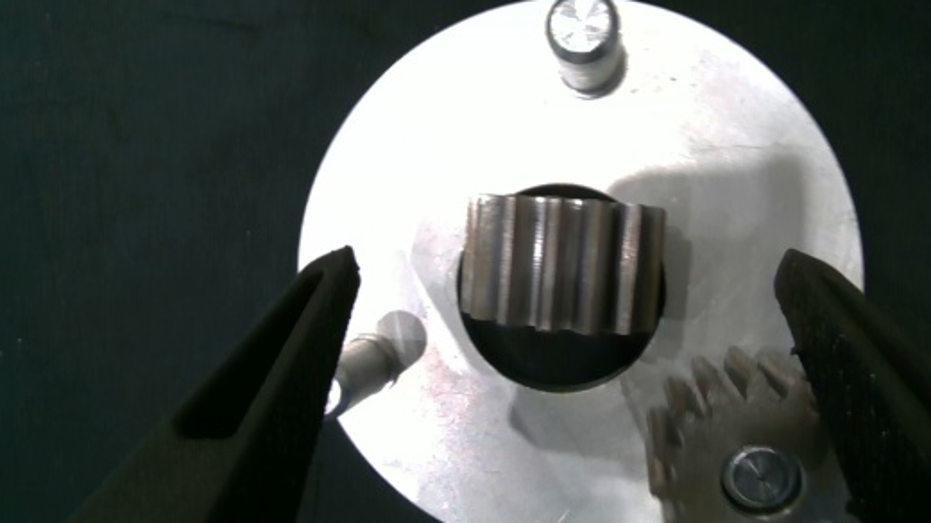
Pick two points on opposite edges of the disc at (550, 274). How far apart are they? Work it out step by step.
True size ≈ 13.5 cm
Edges: (396, 490), (722, 36)
Size in pixels = √((722 − 396)² + (490 − 36)²) = 559 px
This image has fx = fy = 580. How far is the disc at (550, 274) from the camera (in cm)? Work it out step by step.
Depth = focal length × true size / size in pixels = 580 × 13.5 / 559 = 14.0 cm
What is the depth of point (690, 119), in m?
0.130
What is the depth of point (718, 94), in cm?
12.8
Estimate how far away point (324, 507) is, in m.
0.164
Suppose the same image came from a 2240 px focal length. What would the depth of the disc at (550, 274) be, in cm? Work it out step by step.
Depth = focal length × true size / size in pixels = 2240 × 13.5 / 559 = 54.1 cm
